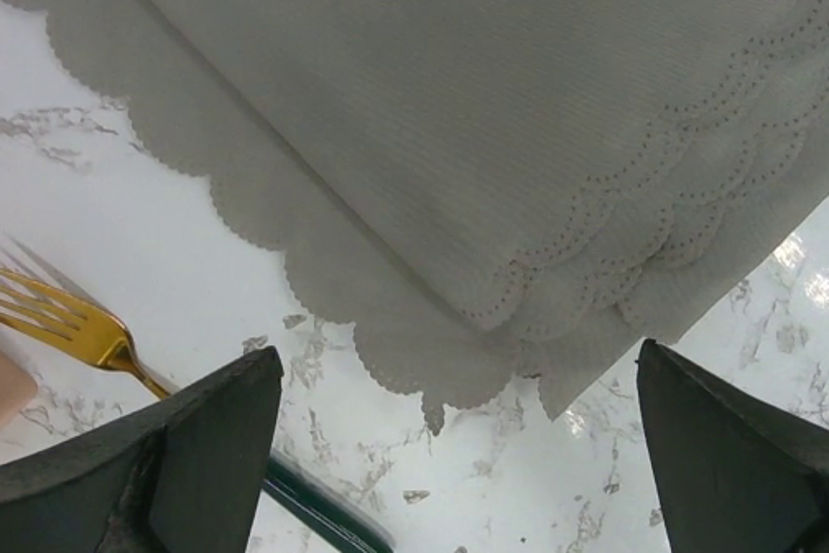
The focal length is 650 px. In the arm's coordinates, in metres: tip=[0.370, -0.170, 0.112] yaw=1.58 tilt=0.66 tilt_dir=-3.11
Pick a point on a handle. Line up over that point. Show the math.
Handle: pixel (287, 486)
Going straight down, the gripper lands at: (464, 282)
Gap right in the image: about -0.073 m
Gap up in the image: about -0.086 m
Image right, in the arm's axes = (cos(yaw), sin(yaw)) = (cos(1.58), sin(1.58)) = (-0.009, 1.000)
Image up, in the arm's axes = (-sin(yaw), cos(yaw)) = (-1.000, -0.009)
Move = gap right * image right + gap up * image up = -0.073 * (-0.009, 1.000) + (-0.086) * (-1.000, -0.009) = (0.087, -0.072) m
New position = tip + move = (0.370, -0.170) + (0.087, -0.072) = (0.457, -0.242) m
Length of the move = sqrt(0.087^2 + (-0.072)^2) = 0.113 m
Lined up to begin with (within 0.02 m)? 0.113 >= 0.02, so no
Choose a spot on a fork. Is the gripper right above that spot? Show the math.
Fork: pixel (71, 325)
Going straight down, the gripper lands at: (464, 282)
Gap right in the image: about -0.151 m
Gap up in the image: about -0.018 m
Image right, in the arm's axes = (cos(yaw), sin(yaw)) = (cos(1.58), sin(1.58)) = (-0.009, 1.000)
Image up, in the arm's axes = (-sin(yaw), cos(yaw)) = (-1.000, -0.009)
Move = gap right * image right + gap up * image up = -0.151 * (-0.009, 1.000) + (-0.018) * (-1.000, -0.009) = (0.019, -0.151) m
New position = tip + move = (0.370, -0.170) + (0.019, -0.151) = (0.389, -0.321) m
Length of the move = sqrt(0.019^2 + (-0.151)^2) = 0.152 m
Lined up (within 0.02 m)? 0.152 >= 0.02, so no
